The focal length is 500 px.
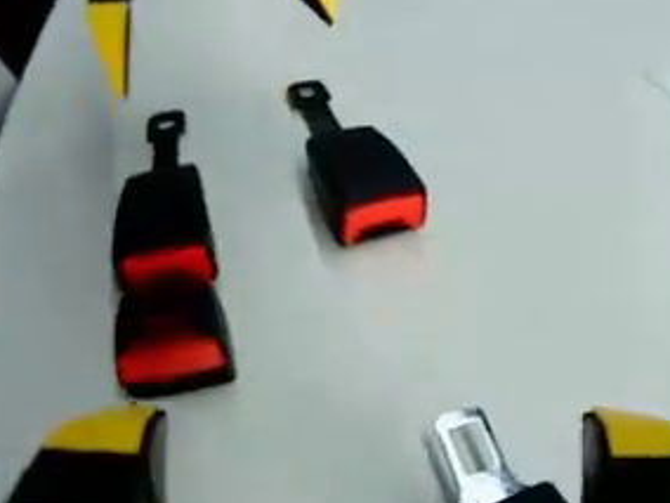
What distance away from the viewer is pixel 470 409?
20.4cm

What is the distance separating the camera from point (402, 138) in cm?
32.3

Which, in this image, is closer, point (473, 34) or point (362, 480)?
point (362, 480)

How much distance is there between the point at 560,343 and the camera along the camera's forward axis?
8.88 inches

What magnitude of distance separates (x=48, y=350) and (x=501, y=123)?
0.322 metres

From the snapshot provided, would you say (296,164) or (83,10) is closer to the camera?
(296,164)

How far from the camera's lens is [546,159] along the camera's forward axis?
1.021 feet

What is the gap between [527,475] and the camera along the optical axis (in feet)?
0.612

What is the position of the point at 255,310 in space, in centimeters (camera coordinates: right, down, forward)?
(-3.8, 2.9, 24.0)

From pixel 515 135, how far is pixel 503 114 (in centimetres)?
2.5

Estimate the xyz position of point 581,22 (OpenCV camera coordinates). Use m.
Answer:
(0.276, -0.250, 0.465)

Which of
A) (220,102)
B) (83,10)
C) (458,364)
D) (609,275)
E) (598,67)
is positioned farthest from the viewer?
(83,10)

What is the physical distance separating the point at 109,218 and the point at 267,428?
0.160 meters

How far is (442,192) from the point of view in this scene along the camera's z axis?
291 mm

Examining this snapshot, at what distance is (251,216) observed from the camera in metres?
0.278

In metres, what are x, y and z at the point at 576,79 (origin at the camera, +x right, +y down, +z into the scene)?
(0.213, -0.148, 0.383)

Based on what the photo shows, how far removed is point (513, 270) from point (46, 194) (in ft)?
0.957

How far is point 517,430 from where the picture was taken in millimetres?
200

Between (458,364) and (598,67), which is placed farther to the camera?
(598,67)

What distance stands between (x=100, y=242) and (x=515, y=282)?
9.09 inches

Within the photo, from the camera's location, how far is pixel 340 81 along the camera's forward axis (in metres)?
0.366

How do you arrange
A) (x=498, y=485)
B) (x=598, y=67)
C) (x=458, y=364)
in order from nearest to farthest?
(x=498, y=485) < (x=458, y=364) < (x=598, y=67)

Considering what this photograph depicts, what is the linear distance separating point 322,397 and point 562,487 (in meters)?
0.113
